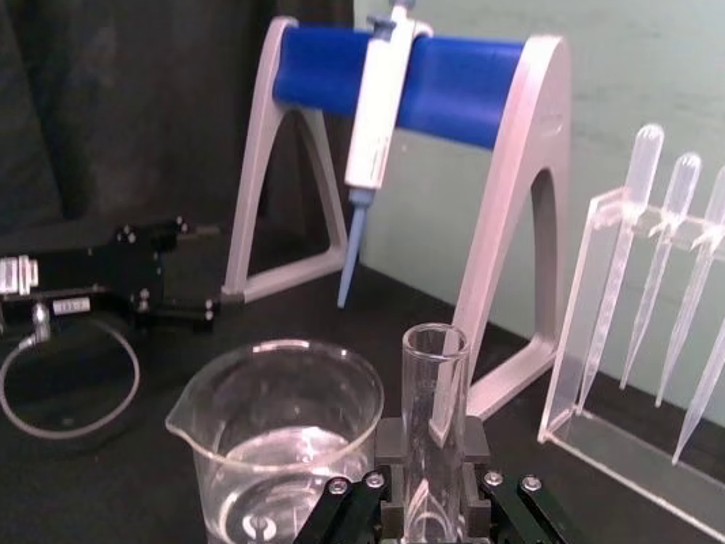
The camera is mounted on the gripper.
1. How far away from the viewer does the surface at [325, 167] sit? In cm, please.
58.4 cm.
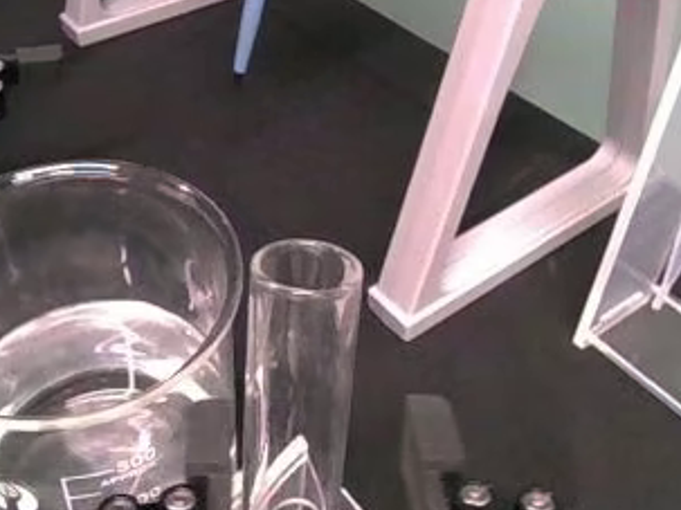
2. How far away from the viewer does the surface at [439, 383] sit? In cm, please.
36.3 cm.
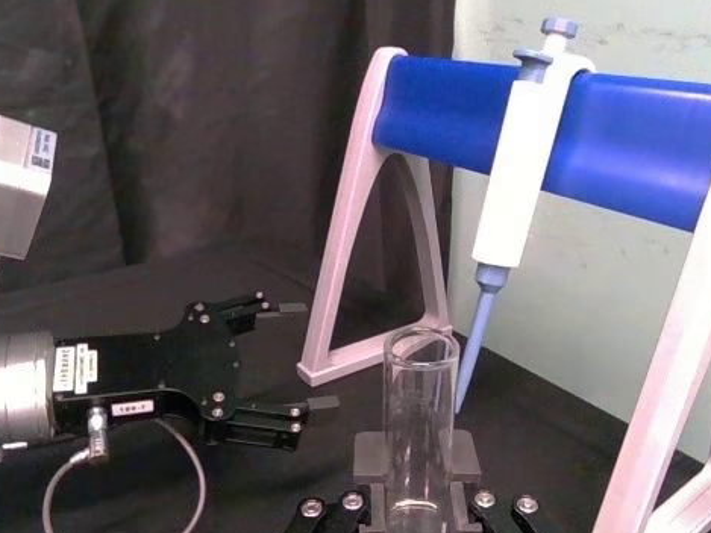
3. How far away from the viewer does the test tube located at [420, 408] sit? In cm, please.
14.0 cm.
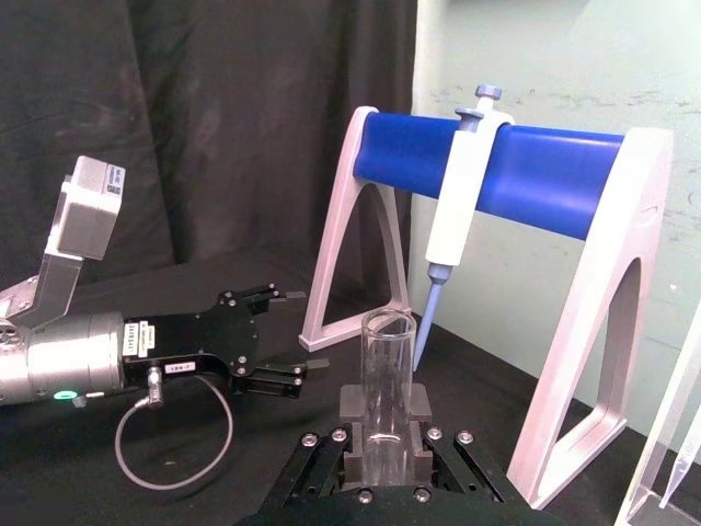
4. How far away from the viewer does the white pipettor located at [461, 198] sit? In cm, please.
32.1 cm.
